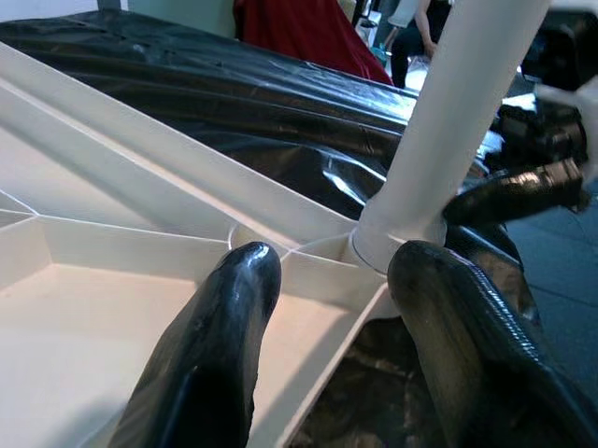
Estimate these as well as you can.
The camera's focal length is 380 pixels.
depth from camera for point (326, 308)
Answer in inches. Estimated at 7.9 in.
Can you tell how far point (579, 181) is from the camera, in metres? About 0.194 m from the camera.
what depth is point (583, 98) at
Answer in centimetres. It's about 20.9 cm away.
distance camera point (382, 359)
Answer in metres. 0.188 m or so.
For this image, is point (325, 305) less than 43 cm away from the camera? Yep.
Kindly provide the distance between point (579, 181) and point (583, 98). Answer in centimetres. They're about 5.2 cm apart.
